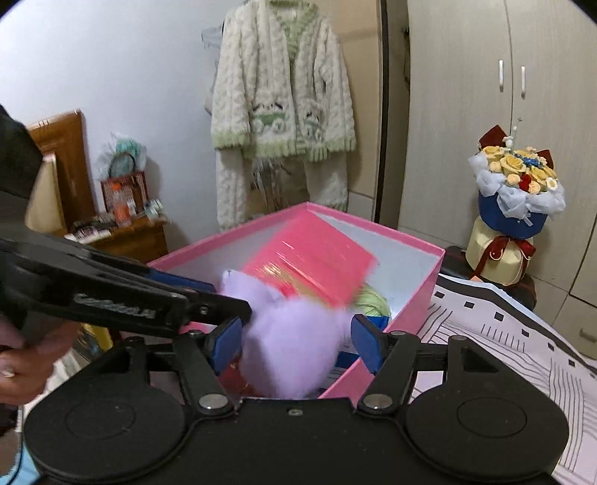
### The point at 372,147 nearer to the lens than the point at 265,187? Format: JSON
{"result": true}

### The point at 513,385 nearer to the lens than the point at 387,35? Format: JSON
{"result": true}

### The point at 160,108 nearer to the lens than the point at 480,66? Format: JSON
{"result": false}

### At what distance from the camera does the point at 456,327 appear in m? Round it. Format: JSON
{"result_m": 0.32}

